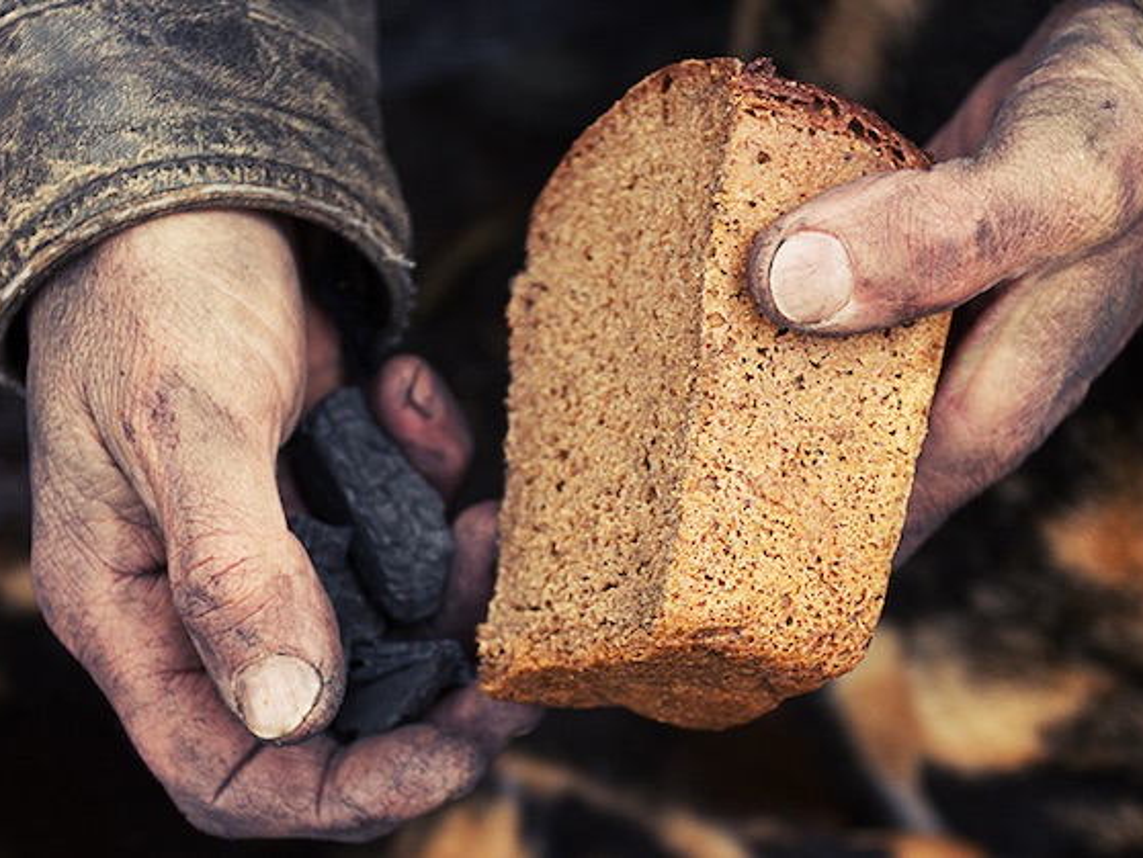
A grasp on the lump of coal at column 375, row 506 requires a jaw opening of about 0.02 m.
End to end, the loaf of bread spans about 0.12 m.
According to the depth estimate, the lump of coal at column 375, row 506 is 0.47 m from the camera.
